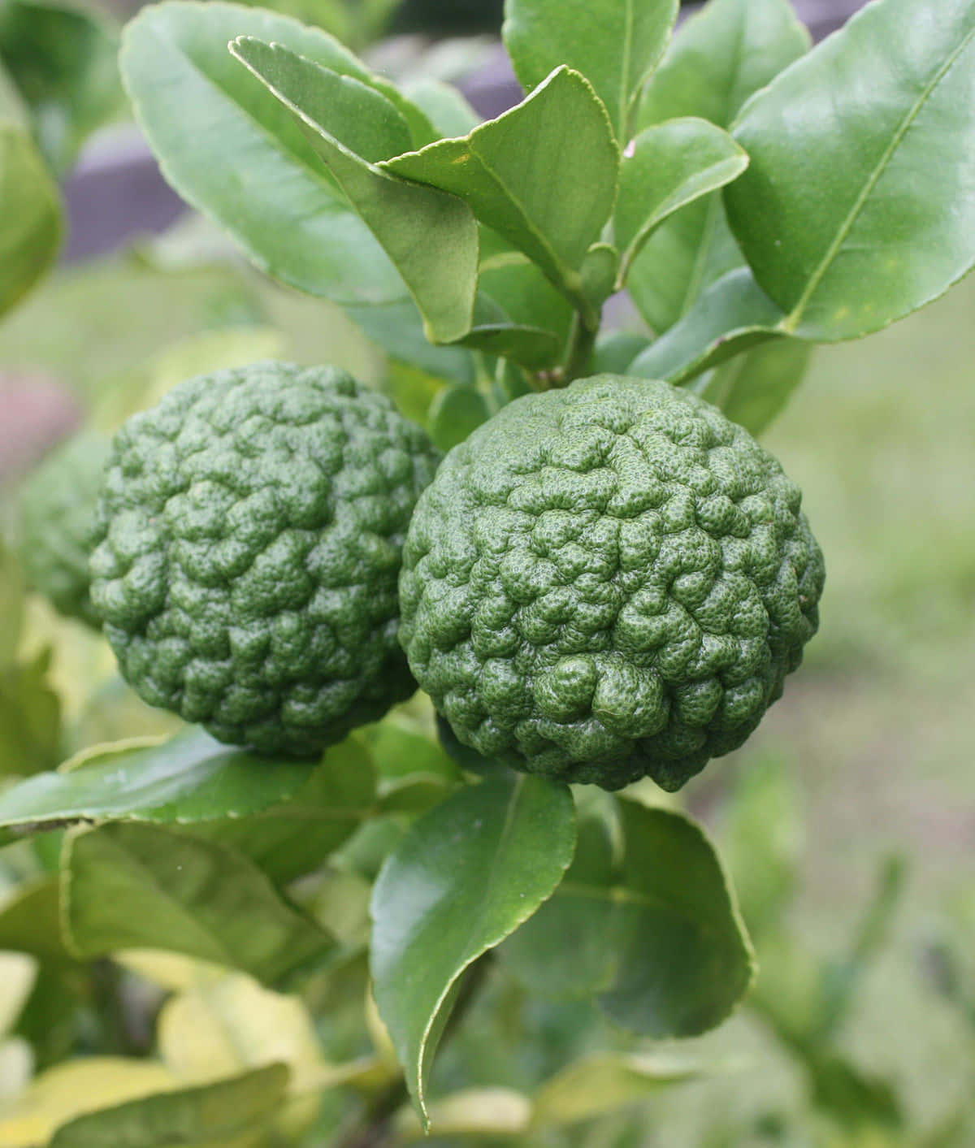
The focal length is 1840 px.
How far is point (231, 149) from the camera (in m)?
0.303
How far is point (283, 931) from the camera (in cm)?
32.4
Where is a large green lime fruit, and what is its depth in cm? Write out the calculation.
Pixel: (606, 582)
Edge pixels: (410, 658), (799, 510)
Size in the image = sqrt((799 - 410)**2 + (658 - 510)**2) = 416 px
True size ~ 5.8 cm
Distance = focal length * true size / size in the image = 1840 * 5.8 / 416 = 25.7 cm
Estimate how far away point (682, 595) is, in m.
0.251
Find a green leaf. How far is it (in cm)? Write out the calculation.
Pixel: (461, 900)
Edge pixels: (388, 1028), (530, 780)
Size in the image = sqrt((530 - 388)**2 + (1028 - 780)**2) = 286 px
True size ~ 4.3 cm
Distance = focal length * true size / size in the image = 1840 * 4.3 / 286 = 27.7 cm
